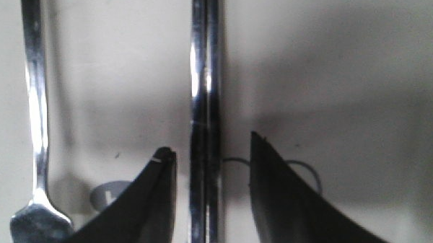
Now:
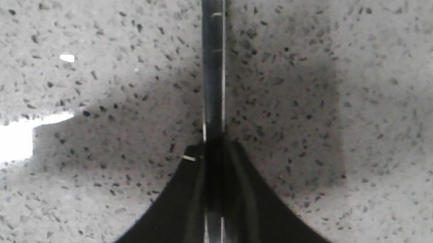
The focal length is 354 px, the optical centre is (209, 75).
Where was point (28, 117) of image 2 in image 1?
out of view
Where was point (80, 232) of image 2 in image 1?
out of view
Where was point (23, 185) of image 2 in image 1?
out of view
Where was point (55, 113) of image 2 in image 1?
out of view
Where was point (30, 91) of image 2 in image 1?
out of view
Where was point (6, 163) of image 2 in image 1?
out of view
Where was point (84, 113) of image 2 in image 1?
out of view
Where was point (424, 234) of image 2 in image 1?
out of view
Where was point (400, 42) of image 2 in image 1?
out of view
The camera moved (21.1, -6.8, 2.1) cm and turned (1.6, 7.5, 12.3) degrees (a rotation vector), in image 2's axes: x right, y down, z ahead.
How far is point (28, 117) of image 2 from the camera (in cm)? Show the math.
Same point in image 1: out of view, so can't triangulate
Depth: about 11.6 cm
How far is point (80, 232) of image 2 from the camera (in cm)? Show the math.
Same point in image 1: out of view, so can't triangulate
Depth: about 12.4 cm
